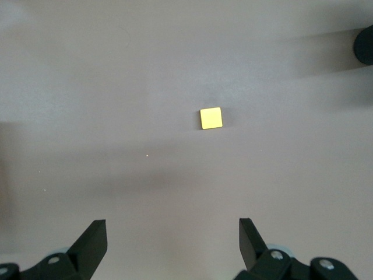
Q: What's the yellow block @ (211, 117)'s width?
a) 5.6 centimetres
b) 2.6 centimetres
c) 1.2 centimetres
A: a) 5.6 centimetres
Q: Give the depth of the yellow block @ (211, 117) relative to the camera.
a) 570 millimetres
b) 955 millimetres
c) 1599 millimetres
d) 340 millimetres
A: a) 570 millimetres
